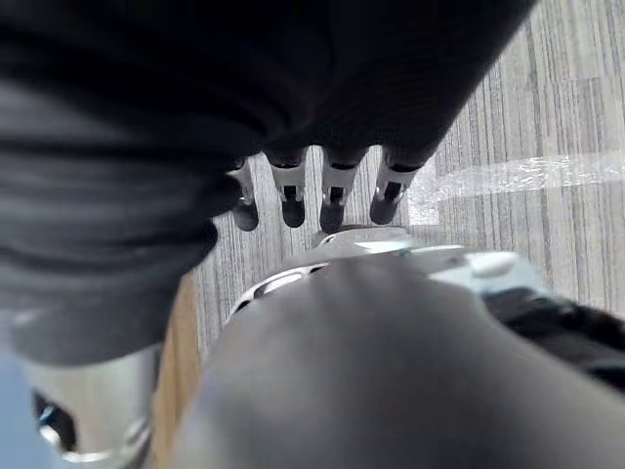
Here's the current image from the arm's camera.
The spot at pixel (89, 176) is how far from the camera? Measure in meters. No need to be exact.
0.05 m.
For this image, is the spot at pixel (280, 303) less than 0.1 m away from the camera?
No.
